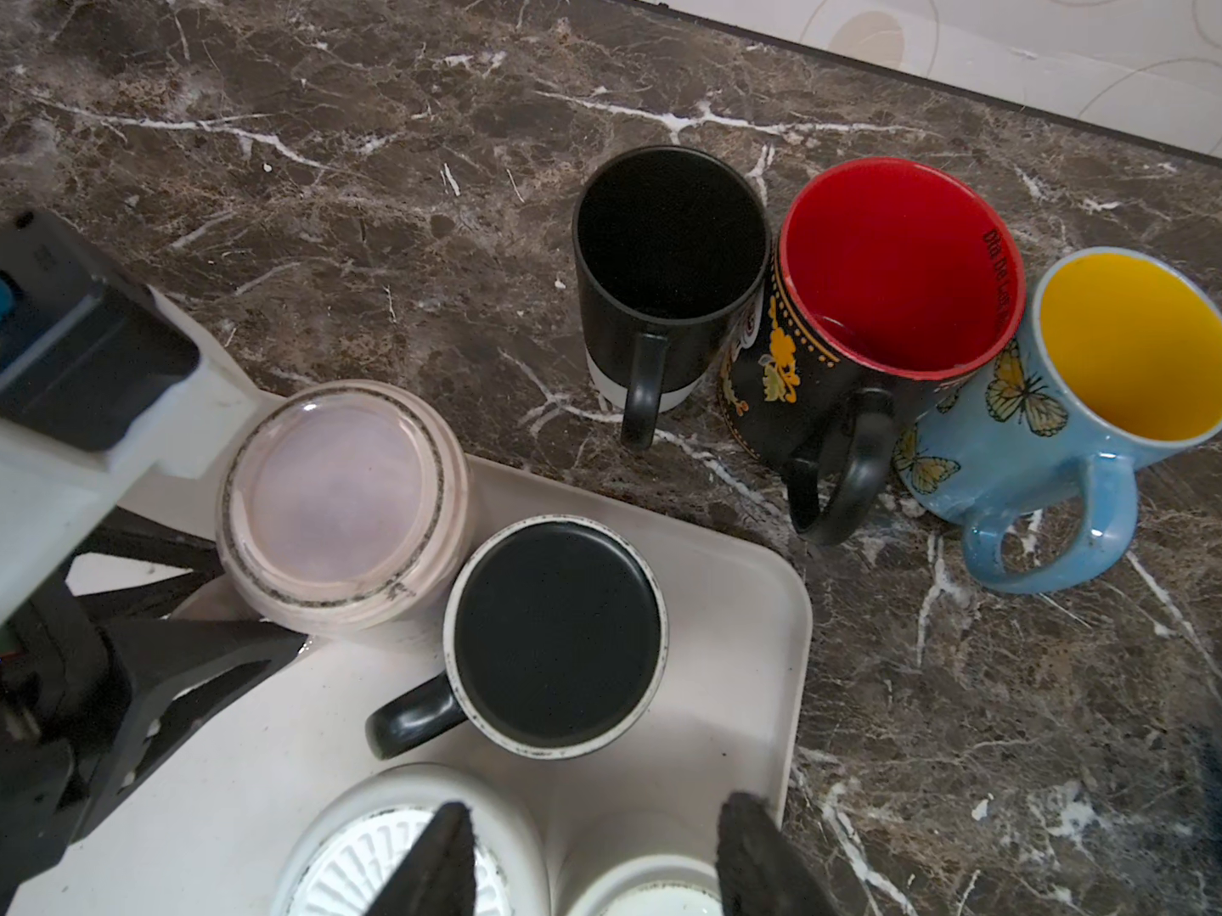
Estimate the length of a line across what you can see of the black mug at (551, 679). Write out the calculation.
True size ≈ 7.3 cm
Edge pixels: (446, 613), (628, 727)
Size in pixels = √((628 − 446)² + (727 − 613)²) = 215 px
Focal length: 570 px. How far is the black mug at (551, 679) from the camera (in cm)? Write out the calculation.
Depth = focal length × true size ÷ size in pixels = 570 × 7.3 ÷ 215 = 19.4 cm
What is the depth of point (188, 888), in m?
0.253
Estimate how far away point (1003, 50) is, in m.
0.426
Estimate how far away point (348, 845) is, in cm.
18.5
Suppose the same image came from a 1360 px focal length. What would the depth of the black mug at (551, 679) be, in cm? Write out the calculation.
Depth = focal length × true size ÷ size in pixels = 1360 × 7.3 ÷ 215 = 46.2 cm
